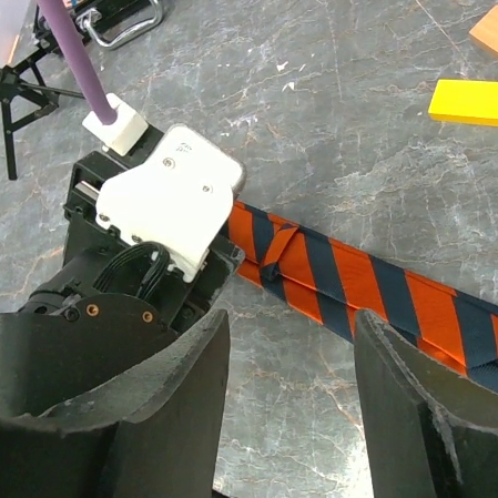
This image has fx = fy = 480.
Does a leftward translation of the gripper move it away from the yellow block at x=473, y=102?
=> yes
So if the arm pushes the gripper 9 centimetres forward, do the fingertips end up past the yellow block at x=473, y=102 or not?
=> no
